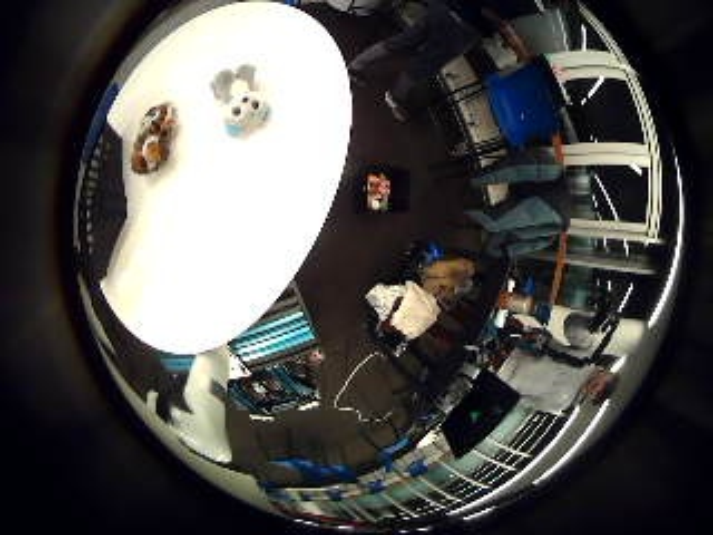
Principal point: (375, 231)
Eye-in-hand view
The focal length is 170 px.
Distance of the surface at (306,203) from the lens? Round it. About 31 centimetres
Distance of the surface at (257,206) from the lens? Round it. About 27 centimetres
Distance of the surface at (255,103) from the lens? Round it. About 21 centimetres
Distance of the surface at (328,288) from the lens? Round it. About 107 centimetres
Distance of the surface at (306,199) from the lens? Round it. About 31 centimetres
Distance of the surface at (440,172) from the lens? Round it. About 157 centimetres
